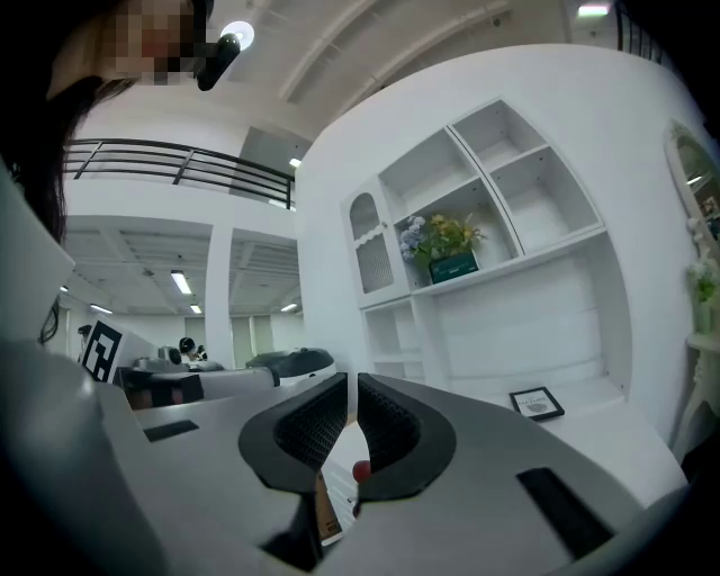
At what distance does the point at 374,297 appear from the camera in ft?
2.494

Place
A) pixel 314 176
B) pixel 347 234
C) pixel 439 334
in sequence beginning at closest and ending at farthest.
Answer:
pixel 439 334, pixel 347 234, pixel 314 176

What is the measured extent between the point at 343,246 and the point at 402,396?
1321mm

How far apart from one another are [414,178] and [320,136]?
207.6 cm

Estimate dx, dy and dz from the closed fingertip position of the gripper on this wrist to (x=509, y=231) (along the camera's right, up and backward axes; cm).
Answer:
(47.1, 22.9, -30.3)

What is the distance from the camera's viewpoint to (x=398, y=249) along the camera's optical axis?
0.677 metres

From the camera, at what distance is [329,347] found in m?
1.417

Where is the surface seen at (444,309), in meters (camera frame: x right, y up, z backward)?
(0.412, -0.105, -0.757)

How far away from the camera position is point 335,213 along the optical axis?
4.731 feet

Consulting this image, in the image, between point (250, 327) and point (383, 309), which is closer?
point (383, 309)

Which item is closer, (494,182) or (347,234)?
(494,182)

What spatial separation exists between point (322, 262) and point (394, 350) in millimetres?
1029

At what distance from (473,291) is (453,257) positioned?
0.816 ft

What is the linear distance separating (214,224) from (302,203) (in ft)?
3.517

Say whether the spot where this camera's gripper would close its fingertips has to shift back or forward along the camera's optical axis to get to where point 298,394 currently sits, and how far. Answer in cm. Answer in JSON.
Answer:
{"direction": "back", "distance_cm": 2.3}

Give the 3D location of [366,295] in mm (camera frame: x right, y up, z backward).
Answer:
(35, -35, -795)

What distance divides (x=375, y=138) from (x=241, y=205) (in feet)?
5.099

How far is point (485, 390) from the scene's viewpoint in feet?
1.914

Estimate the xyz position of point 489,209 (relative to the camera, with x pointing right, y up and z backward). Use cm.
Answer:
(58.2, 34.7, -60.5)

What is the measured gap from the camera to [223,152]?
6.556 ft

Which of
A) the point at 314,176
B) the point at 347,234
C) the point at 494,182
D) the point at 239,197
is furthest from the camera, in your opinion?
the point at 314,176

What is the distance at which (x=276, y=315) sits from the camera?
235.59 inches

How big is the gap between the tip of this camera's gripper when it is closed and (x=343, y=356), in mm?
1266

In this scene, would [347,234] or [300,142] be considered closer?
[347,234]

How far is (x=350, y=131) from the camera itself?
139.7 cm

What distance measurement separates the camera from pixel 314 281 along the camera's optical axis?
1.637 meters

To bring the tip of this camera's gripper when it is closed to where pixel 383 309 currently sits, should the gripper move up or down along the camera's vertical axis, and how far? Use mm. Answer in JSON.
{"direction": "down", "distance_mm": 52}
